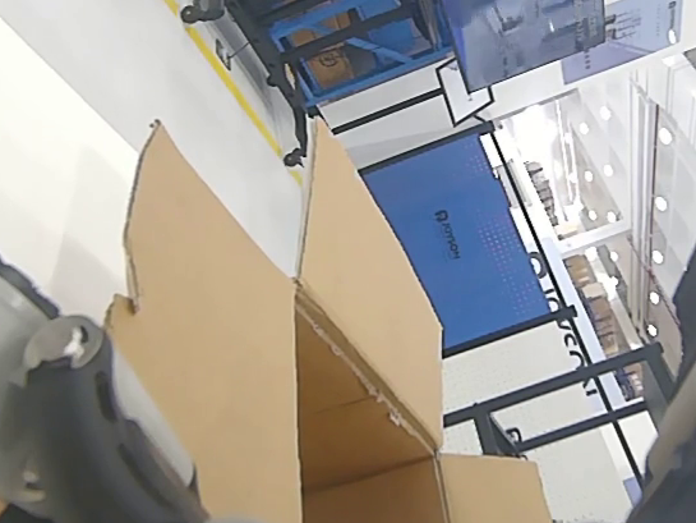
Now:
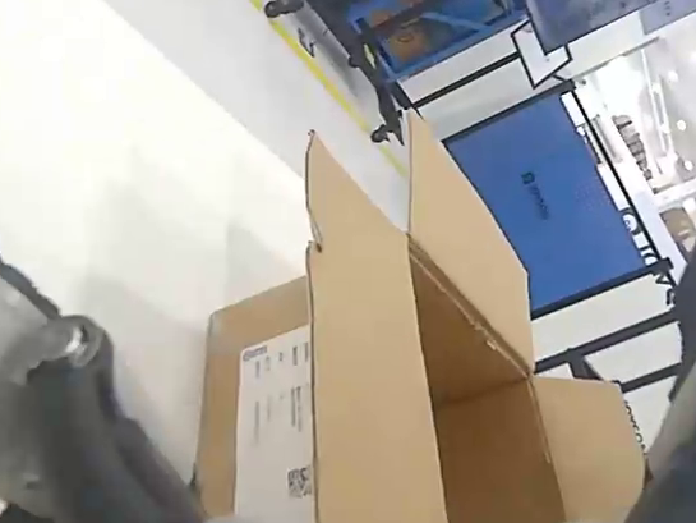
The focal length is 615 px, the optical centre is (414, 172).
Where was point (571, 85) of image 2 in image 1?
[490, 126]
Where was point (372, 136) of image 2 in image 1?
[284, 159]
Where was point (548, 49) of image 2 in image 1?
[471, 88]
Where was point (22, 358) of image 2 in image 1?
on the gripper
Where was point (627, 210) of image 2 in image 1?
[535, 253]
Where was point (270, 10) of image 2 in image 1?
[186, 16]
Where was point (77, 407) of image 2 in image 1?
on the gripper
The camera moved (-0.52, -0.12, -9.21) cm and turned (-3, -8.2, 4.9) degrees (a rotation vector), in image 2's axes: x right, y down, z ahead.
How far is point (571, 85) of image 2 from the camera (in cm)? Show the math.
In image 1: (490, 126)
Lens distortion: small
Corrected for the turn = (490, 126) rotated by (3, 8.2, -4.9) degrees = (576, 81)
Shift in x = 576 - 571 = 5 px, too small to triangulate
Estimated depth ~ 414.8 cm
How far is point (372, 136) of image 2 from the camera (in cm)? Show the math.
In image 1: (284, 159)
Lens distortion: small
Corrected for the turn = (284, 159) rotated by (3, 8.2, -4.9) degrees = (372, 135)
Shift in y = 135 - 136 = -1 px, too small to triangulate
Estimated depth ~ 331.6 cm
